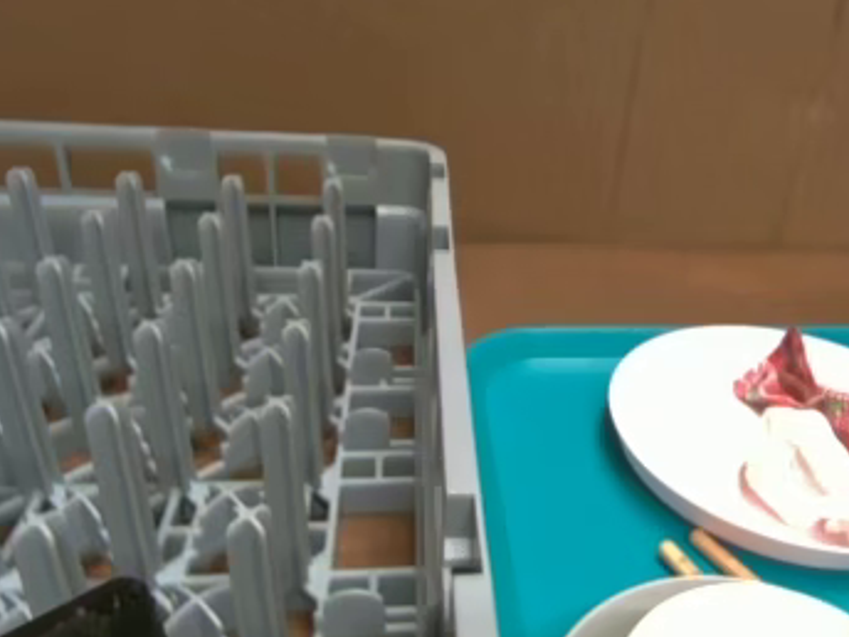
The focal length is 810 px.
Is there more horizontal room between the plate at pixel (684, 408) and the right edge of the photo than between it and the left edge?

no

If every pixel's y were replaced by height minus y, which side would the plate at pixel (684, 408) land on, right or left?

right

